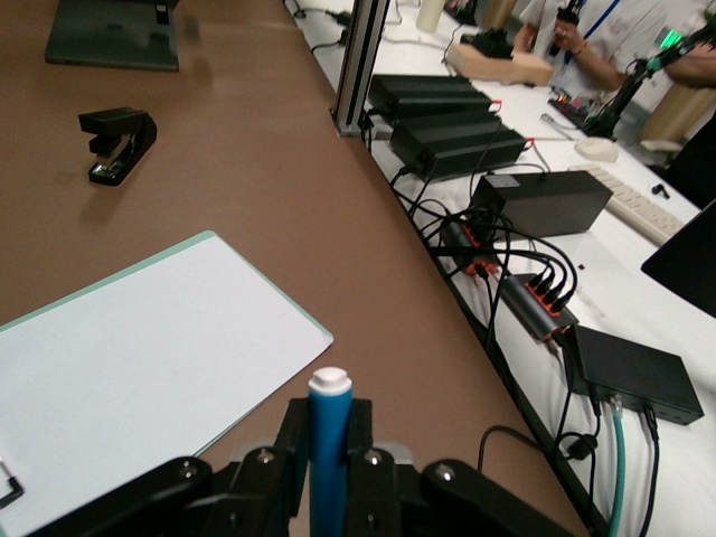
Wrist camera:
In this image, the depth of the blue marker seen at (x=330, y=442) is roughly 14.6cm.
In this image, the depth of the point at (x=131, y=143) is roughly 59.9cm.
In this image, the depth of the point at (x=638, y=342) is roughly 53.8cm.
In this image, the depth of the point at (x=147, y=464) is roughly 34.7cm.
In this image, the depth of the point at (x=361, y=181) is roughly 69.5cm.
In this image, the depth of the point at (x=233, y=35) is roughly 99.3cm.
